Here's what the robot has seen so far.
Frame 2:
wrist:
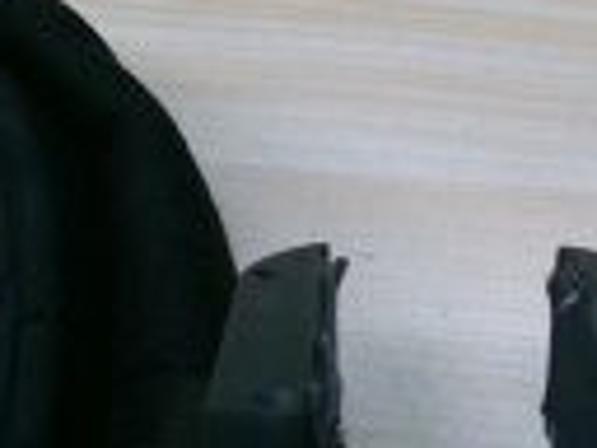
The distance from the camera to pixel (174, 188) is 14.2 cm.
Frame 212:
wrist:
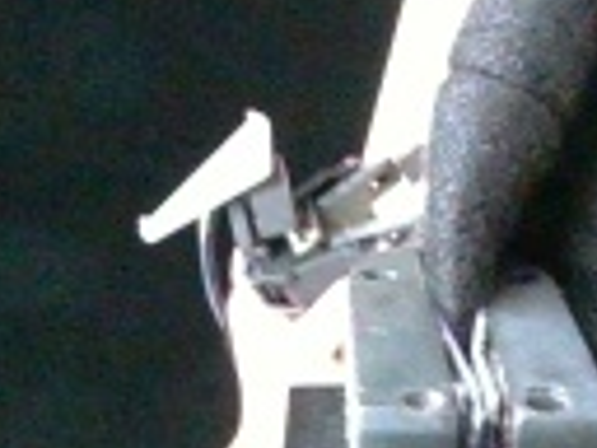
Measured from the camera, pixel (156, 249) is 138.1 cm away.
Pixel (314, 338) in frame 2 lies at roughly 8.5 cm from the camera.
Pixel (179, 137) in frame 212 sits 136.4 cm from the camera.
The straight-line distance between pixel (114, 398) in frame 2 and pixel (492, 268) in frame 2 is 8.2 cm.
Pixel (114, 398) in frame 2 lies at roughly 12.3 cm from the camera.
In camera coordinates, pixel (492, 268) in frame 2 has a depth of 18.0 cm.
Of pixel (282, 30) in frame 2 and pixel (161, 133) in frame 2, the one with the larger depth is pixel (282, 30) in frame 2.
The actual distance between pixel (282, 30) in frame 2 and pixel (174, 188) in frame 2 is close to 8.7 cm.
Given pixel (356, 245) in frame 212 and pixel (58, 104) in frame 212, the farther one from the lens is pixel (58, 104) in frame 212.
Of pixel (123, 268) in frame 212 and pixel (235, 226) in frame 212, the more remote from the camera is pixel (123, 268) in frame 212.
